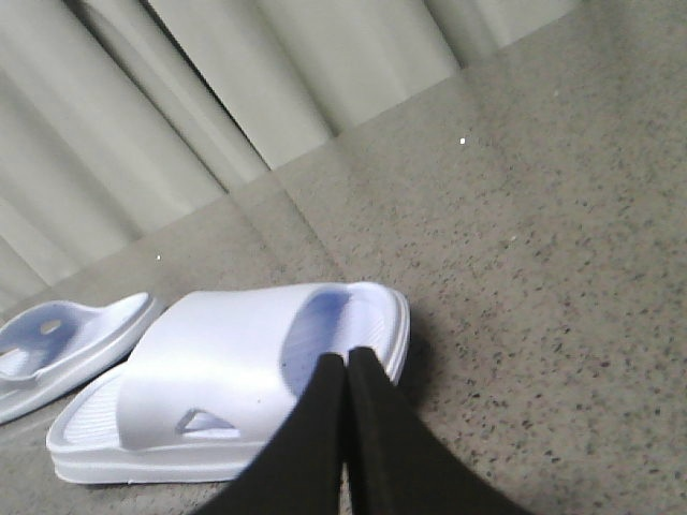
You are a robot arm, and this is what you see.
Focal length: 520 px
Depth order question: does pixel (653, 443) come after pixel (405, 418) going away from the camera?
Yes.
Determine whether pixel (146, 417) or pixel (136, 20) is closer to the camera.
Pixel (146, 417).
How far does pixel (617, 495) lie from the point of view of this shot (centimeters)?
15 cm.
